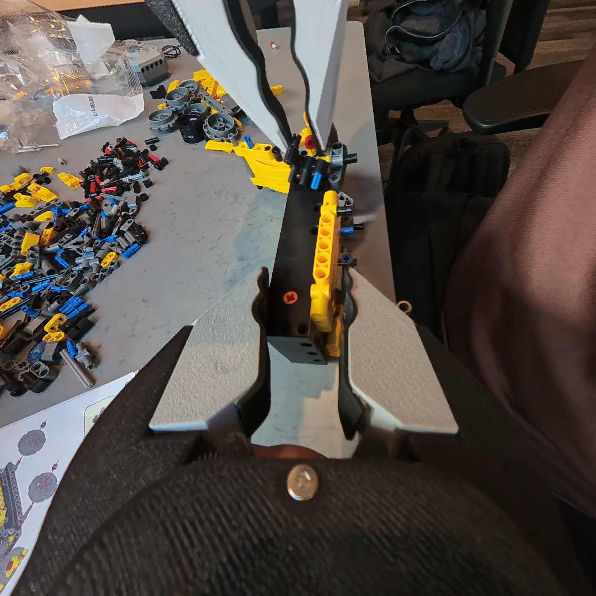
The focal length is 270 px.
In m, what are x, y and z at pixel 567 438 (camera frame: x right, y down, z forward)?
(0.166, 0.086, 0.159)

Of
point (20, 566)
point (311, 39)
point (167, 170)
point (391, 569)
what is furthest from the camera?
point (167, 170)

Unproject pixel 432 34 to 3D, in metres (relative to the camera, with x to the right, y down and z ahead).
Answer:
(0.384, -0.752, 0.742)

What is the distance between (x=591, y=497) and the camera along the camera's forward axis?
17.2cm

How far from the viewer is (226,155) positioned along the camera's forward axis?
302mm

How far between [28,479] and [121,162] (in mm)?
286

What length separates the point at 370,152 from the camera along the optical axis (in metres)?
0.276

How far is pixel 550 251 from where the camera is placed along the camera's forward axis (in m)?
0.162

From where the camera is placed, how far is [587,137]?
0.499ft

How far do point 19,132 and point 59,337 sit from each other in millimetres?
301

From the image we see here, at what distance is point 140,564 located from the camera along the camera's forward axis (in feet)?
0.137

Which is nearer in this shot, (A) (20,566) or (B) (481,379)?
(A) (20,566)

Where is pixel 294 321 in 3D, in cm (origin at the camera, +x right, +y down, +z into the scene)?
(-0.1, 1.1, 12.4)

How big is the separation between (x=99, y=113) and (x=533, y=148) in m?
0.475

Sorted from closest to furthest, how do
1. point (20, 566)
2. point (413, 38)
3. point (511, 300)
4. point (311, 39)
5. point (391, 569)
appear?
point (391, 569)
point (311, 39)
point (20, 566)
point (511, 300)
point (413, 38)

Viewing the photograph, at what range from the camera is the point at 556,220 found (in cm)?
16.1

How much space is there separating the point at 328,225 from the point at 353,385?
0.086m

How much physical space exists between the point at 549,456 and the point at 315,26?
287 millimetres

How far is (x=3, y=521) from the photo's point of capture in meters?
0.148

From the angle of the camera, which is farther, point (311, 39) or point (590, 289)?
point (590, 289)

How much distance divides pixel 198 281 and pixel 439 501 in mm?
206

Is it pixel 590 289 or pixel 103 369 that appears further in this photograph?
pixel 103 369

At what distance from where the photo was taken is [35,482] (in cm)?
15.5
